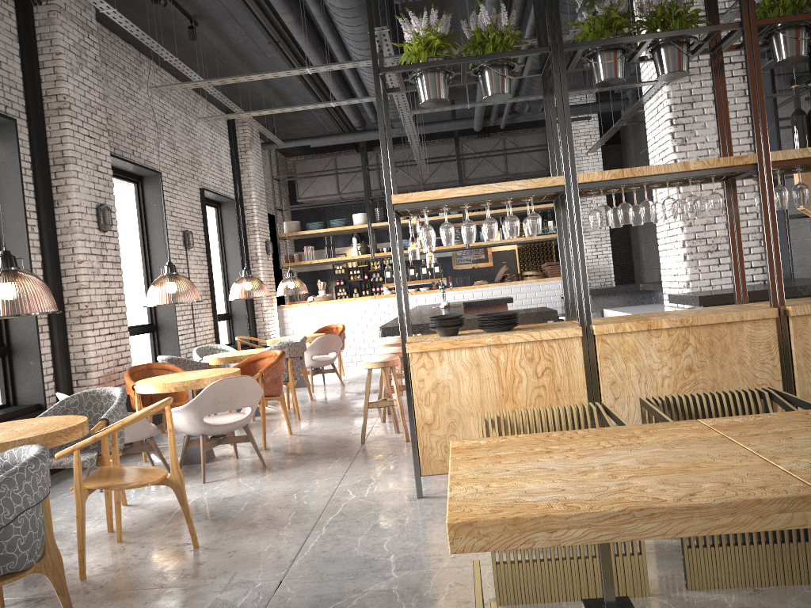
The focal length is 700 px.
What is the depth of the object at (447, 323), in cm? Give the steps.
Endpoints: (429, 325), (464, 322)
Real span ≈ 24.4 cm
Span in the image = √((464 - 429)² + (325 - 322)²) = 35 px
Depth = focal length × real span / span in the image = 700 × 24.4 / 35 = 488.0 cm
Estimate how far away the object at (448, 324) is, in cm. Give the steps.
Endpoints: (429, 325), (464, 323)
Real span ≈ 24.2 cm
Span in the image = √((464 - 429)² + (325 - 323)²) = 35 px
Depth = focal length × real span / span in the image = 700 × 24.2 / 35 = 484.0 cm
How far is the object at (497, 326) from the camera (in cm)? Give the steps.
Endpoints: (476, 324), (518, 325)
Real span ≈ 29.0 cm
Span in the image = √((518 - 476)² + (325 - 324)²) = 42 px
Depth = focal length × real span / span in the image = 700 × 29.0 / 42 = 483.3 cm
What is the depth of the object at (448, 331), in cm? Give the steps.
Endpoints: (432, 328), (461, 326)
Real span ≈ 21.0 cm
Span in the image = √((461 - 432)² + (328 - 326)²) = 29 px
Depth = focal length × real span / span in the image = 700 × 21.0 / 29 = 506.9 cm
